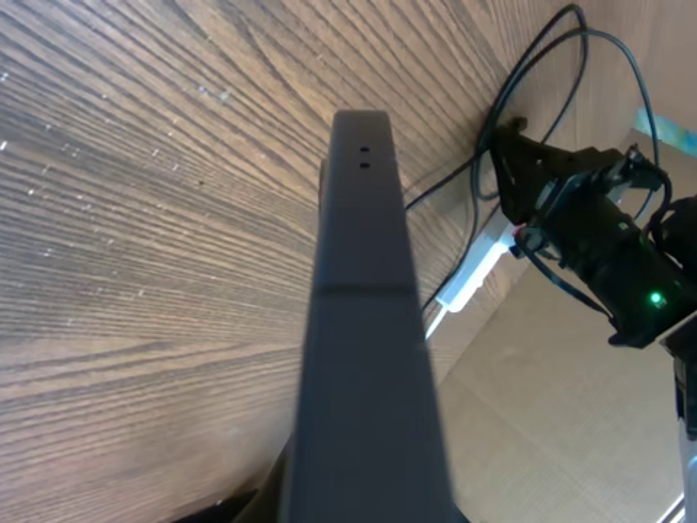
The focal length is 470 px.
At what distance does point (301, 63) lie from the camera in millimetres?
227

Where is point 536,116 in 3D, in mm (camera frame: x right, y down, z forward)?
(196, -151, 486)

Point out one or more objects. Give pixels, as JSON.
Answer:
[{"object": "phone", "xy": [368, 334]}]

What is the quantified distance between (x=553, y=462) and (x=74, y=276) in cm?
90.8

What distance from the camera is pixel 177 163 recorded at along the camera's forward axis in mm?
211

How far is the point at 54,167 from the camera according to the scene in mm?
174

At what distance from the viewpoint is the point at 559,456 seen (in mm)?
862

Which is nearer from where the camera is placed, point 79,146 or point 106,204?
point 79,146

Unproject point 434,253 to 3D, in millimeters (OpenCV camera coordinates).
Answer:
(93, -8, 504)

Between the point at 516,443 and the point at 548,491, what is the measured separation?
98 mm

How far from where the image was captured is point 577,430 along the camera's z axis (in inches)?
33.71

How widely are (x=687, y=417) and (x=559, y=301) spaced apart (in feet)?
2.071

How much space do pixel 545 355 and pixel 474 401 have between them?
0.554 feet

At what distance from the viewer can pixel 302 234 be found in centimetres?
31.1

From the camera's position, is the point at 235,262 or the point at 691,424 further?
the point at 691,424

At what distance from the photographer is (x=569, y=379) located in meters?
0.873

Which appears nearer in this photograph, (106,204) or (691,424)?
(106,204)

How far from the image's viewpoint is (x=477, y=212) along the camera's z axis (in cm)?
51.0
